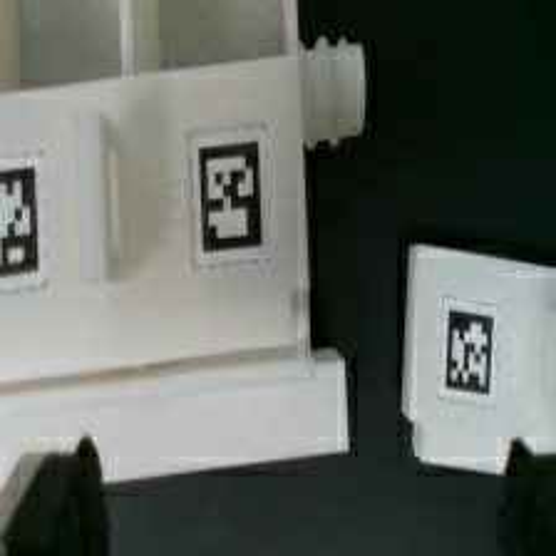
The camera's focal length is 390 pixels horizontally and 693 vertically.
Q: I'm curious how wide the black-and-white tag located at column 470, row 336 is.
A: approximately 0.024m
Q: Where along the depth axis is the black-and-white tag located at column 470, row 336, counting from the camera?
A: approximately 0.175m
